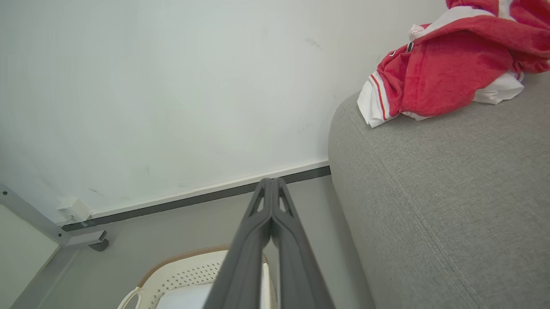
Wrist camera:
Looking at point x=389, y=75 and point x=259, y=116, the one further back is point x=259, y=116.
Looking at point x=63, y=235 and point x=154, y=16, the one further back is point x=63, y=235.
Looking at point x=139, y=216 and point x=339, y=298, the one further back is point x=139, y=216.
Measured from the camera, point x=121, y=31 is 48.4 cm away.
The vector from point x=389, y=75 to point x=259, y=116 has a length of 37.3 cm.
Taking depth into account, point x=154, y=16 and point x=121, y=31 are 9.5 cm apart.
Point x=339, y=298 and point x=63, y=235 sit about 98.7 cm from each other.
